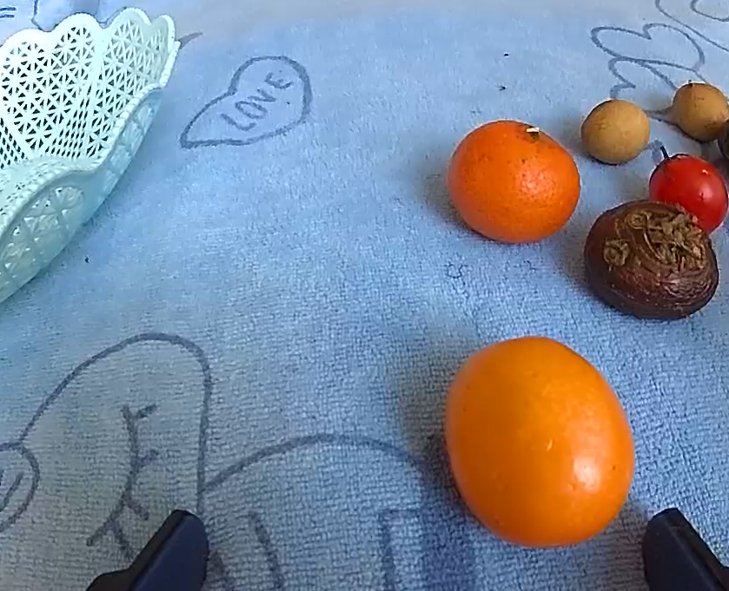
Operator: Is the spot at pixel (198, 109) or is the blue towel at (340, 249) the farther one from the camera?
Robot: The spot at pixel (198, 109)
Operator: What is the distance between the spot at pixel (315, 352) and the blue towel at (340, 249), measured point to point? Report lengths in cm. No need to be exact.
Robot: Approx. 4 cm
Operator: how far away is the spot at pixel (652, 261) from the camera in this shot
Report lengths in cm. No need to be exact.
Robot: Approx. 13 cm
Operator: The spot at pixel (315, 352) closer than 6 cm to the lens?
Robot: Nope
